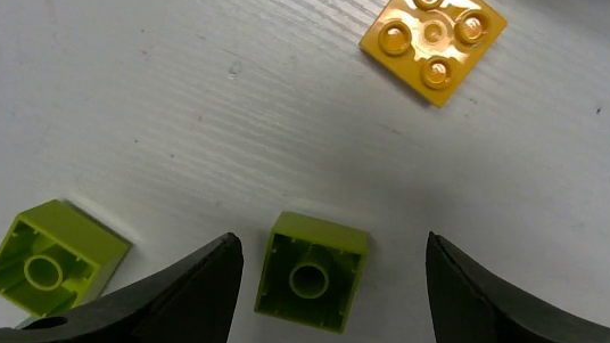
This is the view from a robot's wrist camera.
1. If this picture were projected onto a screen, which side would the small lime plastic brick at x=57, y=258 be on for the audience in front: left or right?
Left.
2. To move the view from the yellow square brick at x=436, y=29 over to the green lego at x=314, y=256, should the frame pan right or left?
Left.
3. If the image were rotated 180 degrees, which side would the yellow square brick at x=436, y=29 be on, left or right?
Left.
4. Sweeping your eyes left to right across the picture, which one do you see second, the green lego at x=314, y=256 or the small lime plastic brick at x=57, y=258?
The green lego.
